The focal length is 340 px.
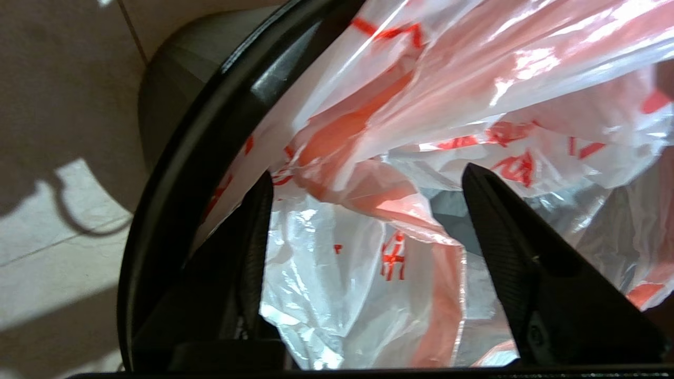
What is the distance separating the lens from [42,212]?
0.293 m

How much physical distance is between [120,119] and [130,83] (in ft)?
0.110

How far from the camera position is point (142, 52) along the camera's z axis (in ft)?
0.973

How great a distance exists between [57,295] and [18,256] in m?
0.054

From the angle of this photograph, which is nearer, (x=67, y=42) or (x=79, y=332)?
(x=67, y=42)

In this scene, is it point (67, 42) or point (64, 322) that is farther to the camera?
point (64, 322)

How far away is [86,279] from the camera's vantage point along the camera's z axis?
33.7 centimetres

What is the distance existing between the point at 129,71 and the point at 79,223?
147 mm

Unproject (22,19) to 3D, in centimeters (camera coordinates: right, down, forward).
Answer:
(-22.3, -12.4, 24.3)

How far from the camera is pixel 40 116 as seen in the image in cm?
27.0

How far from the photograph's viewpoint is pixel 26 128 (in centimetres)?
26.7

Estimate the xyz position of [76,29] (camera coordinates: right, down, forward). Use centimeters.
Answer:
(-20.2, -12.8, 26.4)

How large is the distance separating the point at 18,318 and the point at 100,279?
0.219 ft

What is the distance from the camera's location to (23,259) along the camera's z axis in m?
0.296

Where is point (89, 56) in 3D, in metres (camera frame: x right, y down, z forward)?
(-0.200, -0.112, 0.275)

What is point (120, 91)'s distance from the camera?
0.979 ft

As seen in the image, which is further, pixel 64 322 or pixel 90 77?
pixel 64 322

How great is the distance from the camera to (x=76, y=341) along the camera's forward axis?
1.178 ft

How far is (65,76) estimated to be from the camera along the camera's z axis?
27.1 cm

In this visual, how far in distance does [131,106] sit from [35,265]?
165mm

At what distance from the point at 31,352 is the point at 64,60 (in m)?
0.284
